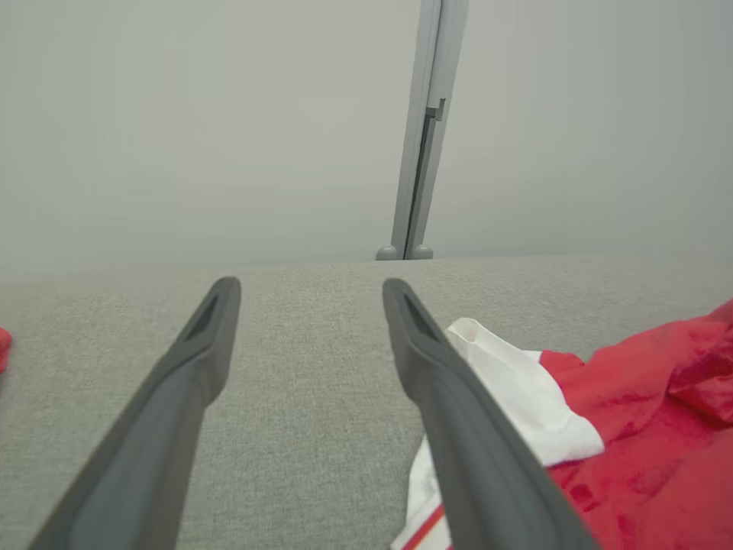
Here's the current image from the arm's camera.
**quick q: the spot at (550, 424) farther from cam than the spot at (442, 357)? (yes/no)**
Yes.

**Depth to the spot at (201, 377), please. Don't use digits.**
Seven centimetres.

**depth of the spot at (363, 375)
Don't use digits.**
Twenty-five centimetres.

